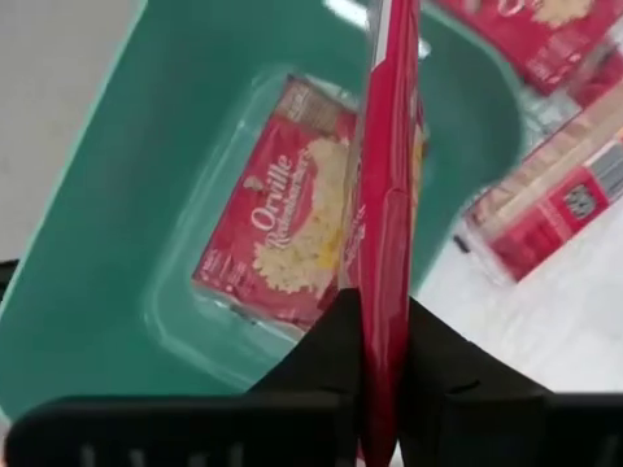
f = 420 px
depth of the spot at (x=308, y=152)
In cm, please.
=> 29.1
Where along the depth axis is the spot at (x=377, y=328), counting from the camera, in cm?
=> 7.3
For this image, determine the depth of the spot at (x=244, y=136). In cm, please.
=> 30.6
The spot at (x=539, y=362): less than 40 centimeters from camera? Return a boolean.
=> true
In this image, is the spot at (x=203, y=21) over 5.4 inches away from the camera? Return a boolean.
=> true
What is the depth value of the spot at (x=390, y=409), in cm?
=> 7.2
